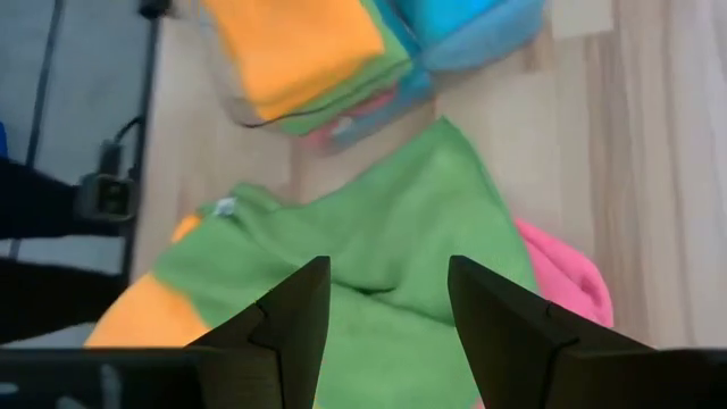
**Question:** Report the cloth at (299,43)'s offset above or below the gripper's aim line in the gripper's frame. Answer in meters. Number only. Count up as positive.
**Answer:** 0.070

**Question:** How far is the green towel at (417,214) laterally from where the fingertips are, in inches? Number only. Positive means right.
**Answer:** 1.2

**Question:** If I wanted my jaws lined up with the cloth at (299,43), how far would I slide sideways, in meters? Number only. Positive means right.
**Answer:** -0.049

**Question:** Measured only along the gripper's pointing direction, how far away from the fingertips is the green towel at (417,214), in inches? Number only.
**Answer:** 6.1

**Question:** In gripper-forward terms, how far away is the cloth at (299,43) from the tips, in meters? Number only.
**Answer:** 0.160

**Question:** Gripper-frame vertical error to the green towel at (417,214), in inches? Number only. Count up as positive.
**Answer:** -1.8

